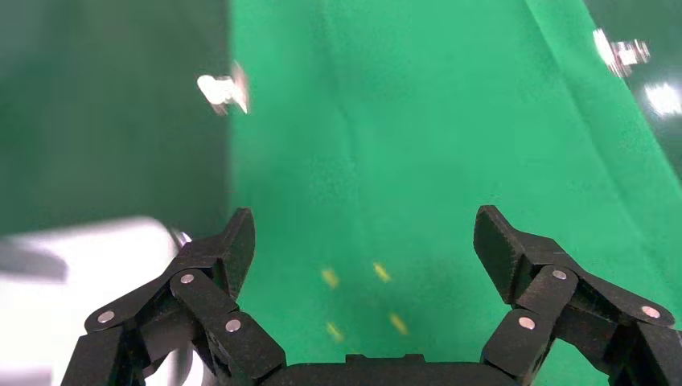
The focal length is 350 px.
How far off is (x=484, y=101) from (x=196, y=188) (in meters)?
0.419

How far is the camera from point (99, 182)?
515 millimetres

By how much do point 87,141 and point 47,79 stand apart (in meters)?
0.173

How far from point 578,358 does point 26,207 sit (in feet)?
2.472

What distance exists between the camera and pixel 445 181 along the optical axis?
0.450 meters

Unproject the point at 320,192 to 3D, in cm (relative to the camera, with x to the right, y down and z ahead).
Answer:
(-3.0, -0.6, 46.4)

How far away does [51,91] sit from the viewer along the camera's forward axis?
59.3 cm

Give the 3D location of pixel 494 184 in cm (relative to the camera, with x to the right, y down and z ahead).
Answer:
(19.0, -1.6, 44.2)

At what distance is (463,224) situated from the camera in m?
0.428

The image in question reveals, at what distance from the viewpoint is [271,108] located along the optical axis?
0.517 meters

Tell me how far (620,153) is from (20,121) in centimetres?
90.0

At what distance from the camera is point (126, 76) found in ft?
1.896

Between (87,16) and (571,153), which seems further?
(87,16)

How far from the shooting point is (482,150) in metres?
0.459

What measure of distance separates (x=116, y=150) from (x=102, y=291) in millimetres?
210

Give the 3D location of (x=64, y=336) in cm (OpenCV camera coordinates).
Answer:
(-35.5, 17.8, 44.3)

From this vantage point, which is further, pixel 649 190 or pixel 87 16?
pixel 87 16

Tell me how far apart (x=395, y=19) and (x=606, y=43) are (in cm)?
30.6

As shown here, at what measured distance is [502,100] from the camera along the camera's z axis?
0.483 m

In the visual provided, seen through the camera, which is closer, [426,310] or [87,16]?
[426,310]

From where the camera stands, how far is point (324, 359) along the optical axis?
396mm
